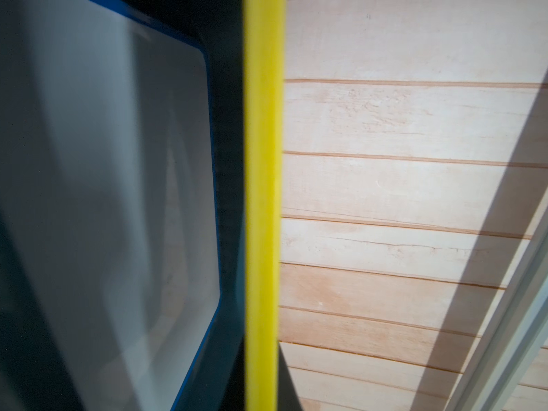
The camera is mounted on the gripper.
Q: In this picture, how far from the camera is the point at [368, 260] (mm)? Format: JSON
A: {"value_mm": 293}
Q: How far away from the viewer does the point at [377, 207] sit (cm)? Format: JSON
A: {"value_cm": 26.8}
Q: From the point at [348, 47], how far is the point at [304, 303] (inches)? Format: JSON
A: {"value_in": 11.3}
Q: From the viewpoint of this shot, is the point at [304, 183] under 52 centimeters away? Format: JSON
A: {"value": true}
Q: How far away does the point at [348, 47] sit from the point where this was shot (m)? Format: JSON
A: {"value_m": 0.216}
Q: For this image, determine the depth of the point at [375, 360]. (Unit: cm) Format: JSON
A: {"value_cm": 34.1}
